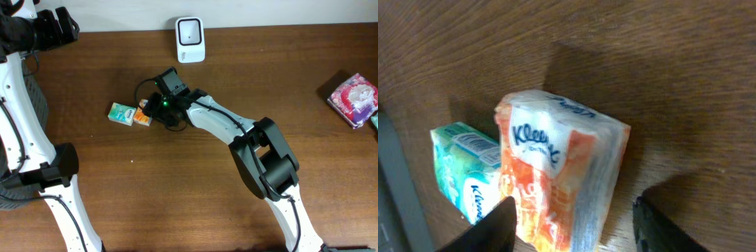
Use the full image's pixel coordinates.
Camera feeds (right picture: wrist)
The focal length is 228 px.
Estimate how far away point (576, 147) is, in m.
0.074
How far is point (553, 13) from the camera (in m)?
0.099
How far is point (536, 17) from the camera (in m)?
0.106
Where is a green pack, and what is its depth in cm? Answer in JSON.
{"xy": [467, 165], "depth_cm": 12.1}
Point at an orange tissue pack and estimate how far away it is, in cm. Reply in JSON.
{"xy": [555, 168], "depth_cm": 7.9}
